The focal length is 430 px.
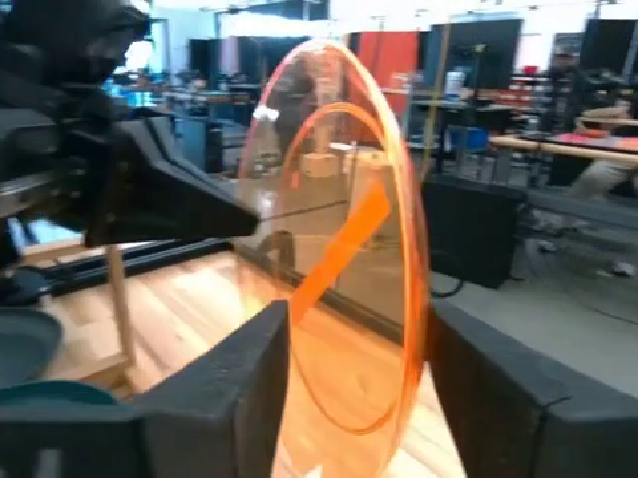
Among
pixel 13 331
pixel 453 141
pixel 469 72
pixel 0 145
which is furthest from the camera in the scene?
pixel 453 141

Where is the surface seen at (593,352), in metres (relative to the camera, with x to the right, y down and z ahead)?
(1.291, 0.535, 2.008)

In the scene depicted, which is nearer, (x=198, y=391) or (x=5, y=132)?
(x=198, y=391)

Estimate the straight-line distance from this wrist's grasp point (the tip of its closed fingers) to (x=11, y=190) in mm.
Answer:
121

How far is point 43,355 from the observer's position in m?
0.489

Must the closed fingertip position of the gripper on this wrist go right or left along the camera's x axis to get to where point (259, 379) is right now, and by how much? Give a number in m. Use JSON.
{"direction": "left", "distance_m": 0.021}

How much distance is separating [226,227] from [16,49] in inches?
4.58

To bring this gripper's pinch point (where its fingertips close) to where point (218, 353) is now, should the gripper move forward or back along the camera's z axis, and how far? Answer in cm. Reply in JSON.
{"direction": "back", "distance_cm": 3.5}

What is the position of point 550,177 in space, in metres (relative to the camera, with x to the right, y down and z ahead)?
(1.565, -0.416, 2.895)

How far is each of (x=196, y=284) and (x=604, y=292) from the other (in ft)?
8.832

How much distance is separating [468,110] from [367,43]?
2.194 meters

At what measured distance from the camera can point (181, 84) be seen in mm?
5030

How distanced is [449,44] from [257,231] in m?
3.103

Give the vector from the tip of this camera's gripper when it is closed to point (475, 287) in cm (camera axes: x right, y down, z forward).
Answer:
(91.9, 27.1, 245.6)

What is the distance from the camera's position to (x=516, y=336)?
82.93 inches

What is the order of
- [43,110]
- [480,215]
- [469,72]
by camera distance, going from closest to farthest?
[43,110], [480,215], [469,72]

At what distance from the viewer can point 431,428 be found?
0.427m

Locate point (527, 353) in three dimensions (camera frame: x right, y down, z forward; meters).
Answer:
(0.036, 0.020, 0.075)

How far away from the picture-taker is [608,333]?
216.0cm

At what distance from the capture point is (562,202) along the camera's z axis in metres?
2.530

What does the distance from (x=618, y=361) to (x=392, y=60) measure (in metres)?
3.688

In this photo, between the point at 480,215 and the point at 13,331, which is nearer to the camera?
the point at 13,331

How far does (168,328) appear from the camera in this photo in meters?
0.569

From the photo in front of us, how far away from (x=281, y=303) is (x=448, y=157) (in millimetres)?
3668

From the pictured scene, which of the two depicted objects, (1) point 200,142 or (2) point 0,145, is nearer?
(2) point 0,145

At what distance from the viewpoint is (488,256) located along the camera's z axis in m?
2.509

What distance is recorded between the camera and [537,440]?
0.061 m
